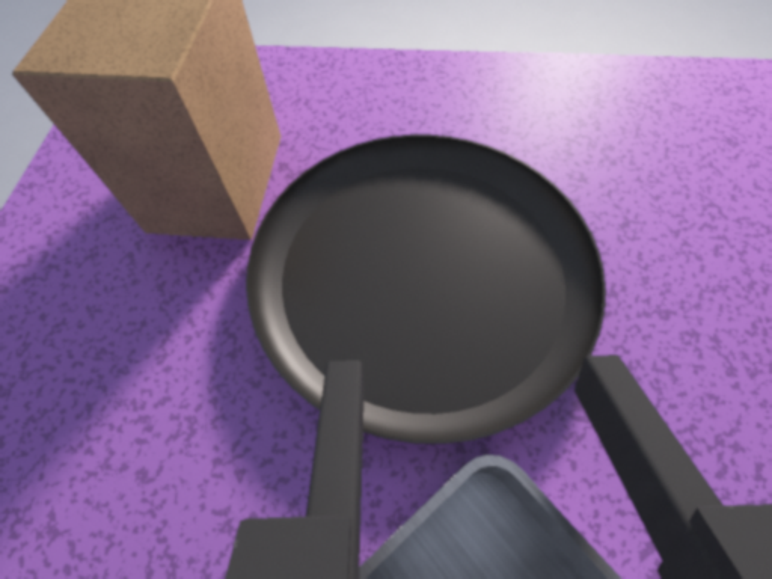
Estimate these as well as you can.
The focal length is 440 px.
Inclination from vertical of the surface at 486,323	90°
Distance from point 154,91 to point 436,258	119 mm
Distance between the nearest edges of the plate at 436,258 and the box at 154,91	8 mm
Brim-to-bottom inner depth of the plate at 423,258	11 mm
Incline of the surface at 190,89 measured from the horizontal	90°
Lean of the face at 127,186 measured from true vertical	0°
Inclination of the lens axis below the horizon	61°
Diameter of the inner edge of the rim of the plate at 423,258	142 mm
